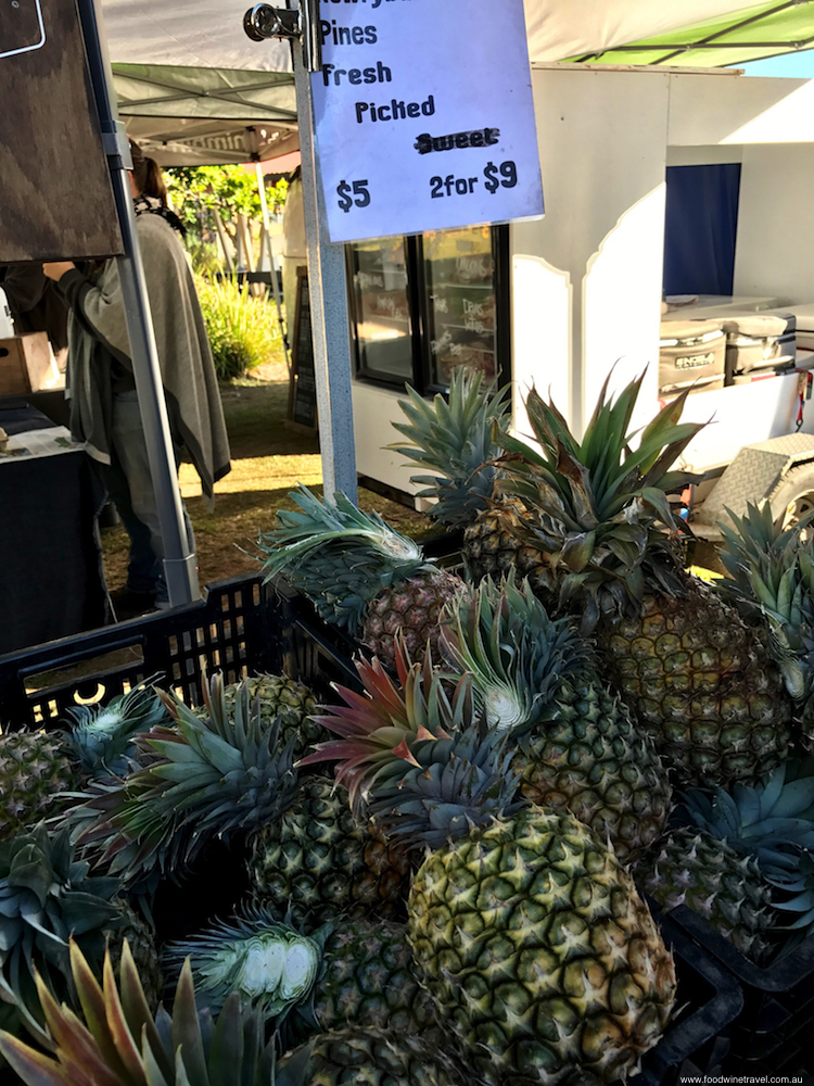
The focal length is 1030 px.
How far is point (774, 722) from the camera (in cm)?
166.2
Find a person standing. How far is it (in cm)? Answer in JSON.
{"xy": [117, 381], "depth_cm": 364.6}
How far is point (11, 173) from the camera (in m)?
1.99
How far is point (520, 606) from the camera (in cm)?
163.0
